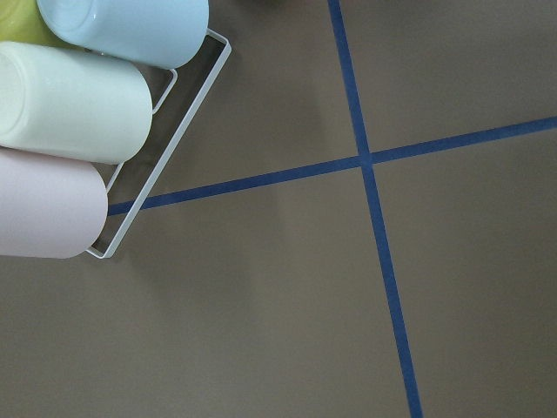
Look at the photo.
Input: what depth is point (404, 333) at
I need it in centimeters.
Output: ~34.8 cm.
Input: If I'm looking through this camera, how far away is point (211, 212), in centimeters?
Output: ~36.9 cm.
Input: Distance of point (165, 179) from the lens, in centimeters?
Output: ~37.4 cm.
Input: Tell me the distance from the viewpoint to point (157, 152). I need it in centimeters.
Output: ~37.4 cm.
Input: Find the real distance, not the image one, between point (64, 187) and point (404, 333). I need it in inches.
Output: ~11.3 in.
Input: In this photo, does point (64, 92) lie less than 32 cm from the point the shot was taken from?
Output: Yes.
